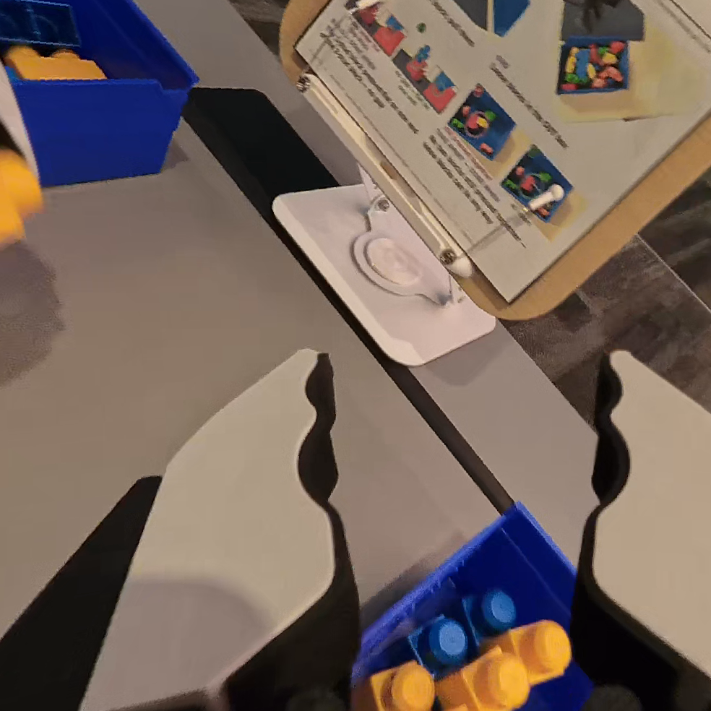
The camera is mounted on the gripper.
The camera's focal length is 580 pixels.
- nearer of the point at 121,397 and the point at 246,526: the point at 246,526
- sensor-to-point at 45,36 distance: 582 millimeters
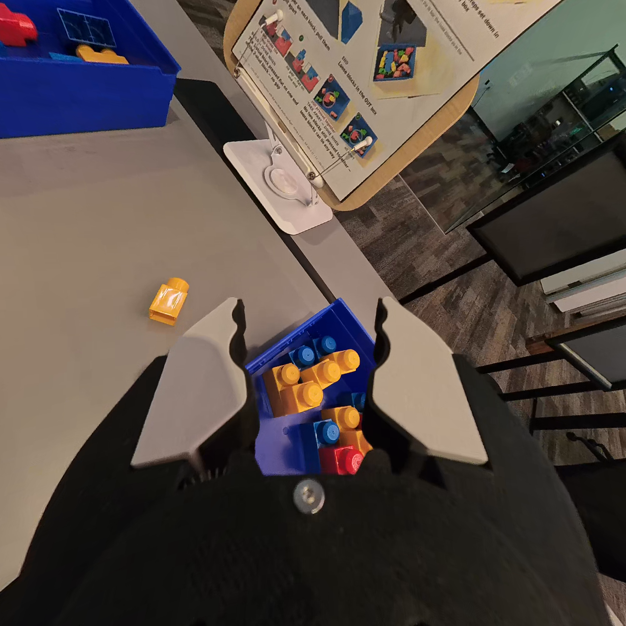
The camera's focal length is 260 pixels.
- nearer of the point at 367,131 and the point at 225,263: the point at 367,131
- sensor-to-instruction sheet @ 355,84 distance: 347 millimeters
